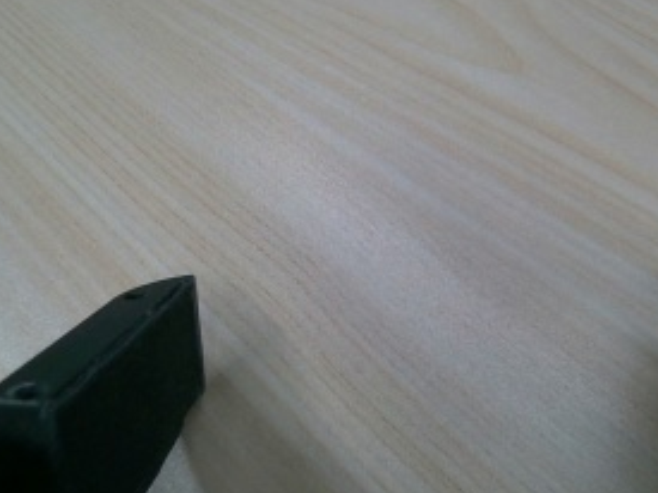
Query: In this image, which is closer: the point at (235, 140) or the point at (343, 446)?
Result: the point at (343, 446)
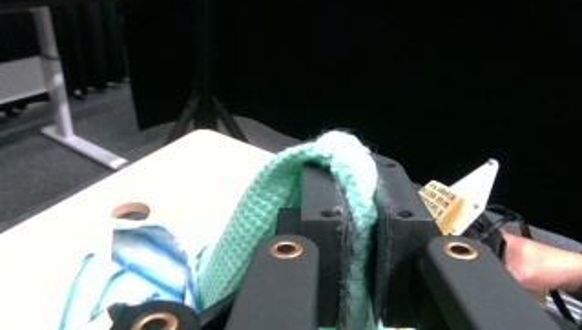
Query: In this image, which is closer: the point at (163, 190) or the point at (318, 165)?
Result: the point at (318, 165)
